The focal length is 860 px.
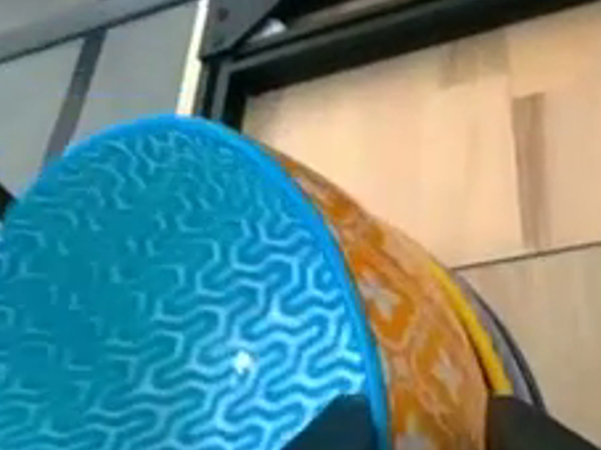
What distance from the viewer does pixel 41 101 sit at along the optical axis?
2.240 meters

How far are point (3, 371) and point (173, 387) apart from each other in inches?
1.39

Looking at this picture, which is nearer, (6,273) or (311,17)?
(6,273)

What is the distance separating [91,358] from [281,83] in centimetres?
29.5

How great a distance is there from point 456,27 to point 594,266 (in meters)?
0.186

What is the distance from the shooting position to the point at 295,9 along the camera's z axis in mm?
466

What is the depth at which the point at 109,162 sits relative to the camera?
0.162 m

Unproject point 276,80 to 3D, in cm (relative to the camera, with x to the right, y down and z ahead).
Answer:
(-1.2, -7.4, 45.1)

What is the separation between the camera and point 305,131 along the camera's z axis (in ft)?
1.398

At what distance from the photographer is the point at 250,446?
164 mm

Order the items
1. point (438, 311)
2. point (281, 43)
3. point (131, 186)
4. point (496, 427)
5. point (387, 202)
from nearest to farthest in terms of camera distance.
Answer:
point (496, 427) < point (438, 311) < point (131, 186) < point (387, 202) < point (281, 43)

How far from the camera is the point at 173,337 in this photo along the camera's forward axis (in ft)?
0.566

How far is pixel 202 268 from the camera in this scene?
0.550 ft

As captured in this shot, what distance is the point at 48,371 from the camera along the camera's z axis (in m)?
0.177

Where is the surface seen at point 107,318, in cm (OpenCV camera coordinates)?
(-3.9, 1.9, 17.5)

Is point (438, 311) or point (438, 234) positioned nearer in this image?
point (438, 311)

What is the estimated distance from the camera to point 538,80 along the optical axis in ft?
1.247

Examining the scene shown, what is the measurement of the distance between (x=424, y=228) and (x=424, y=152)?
0.137 feet

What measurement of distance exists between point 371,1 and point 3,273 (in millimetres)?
322

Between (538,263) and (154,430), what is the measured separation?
0.148 m

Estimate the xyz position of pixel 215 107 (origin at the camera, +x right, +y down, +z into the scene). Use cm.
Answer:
(-4.3, -6.0, 44.8)

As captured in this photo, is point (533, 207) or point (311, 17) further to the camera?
point (311, 17)

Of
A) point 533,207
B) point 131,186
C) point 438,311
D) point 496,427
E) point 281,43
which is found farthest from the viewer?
point 281,43
